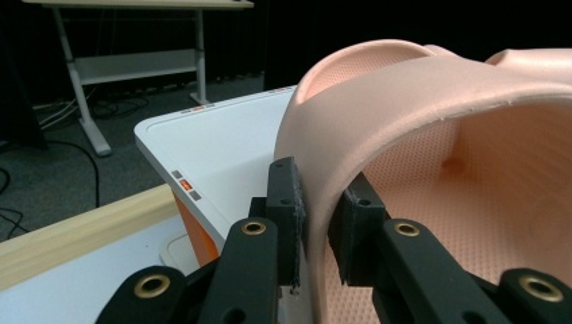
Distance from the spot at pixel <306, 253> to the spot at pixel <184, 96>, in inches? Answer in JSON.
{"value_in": 91.7}

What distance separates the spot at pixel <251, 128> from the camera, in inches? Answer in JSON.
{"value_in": 10.8}

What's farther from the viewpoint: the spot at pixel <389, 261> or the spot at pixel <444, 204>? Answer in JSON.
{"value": "spot at pixel <444, 204>"}

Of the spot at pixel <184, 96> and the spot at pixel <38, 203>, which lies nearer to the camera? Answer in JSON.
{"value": "spot at pixel <38, 203>"}

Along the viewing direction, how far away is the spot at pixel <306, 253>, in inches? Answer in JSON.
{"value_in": 3.3}

